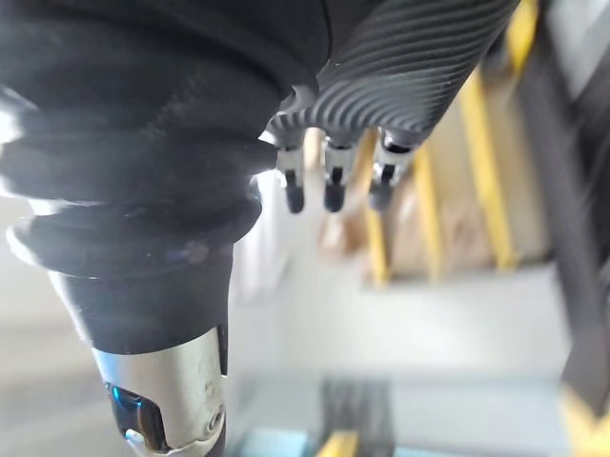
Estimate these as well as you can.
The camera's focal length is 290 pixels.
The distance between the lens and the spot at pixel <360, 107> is 88 mm.
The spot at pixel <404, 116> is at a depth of 91 mm.
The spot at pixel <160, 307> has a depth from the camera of 80 mm.
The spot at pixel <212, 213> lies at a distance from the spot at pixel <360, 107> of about 57 mm.
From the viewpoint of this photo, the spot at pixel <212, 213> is 63 mm away.
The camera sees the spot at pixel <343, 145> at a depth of 140 mm.
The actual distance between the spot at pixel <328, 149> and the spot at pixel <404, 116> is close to 63 mm.
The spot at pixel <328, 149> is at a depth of 151 mm.
